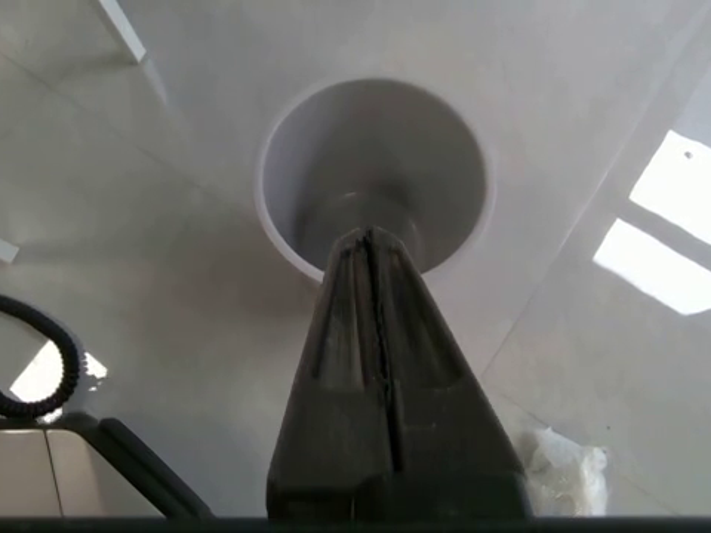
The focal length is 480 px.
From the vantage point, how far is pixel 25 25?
790 millimetres

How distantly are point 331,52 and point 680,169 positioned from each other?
0.573 m

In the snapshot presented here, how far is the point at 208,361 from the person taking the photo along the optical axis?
0.664 m

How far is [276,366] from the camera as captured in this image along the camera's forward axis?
66.6cm

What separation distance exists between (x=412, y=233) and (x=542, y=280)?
199 mm

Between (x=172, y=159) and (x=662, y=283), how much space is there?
75.3 centimetres

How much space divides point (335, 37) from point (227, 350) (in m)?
0.530

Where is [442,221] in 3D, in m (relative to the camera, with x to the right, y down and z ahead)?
(0.110, -0.058, 0.618)

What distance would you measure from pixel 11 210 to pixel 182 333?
0.338m

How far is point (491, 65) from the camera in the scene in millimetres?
777

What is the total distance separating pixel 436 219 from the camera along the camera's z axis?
2.107 feet

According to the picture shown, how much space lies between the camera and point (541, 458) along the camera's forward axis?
2.091 feet

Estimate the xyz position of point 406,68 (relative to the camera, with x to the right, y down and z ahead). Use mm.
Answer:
(83, -319, 778)

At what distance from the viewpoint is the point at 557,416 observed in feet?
2.159

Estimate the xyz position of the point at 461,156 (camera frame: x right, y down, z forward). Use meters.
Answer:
(0.117, -0.122, 0.536)

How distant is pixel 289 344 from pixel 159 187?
0.315 meters

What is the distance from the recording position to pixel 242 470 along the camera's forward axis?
62.8 centimetres

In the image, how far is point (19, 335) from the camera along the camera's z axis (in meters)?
0.661
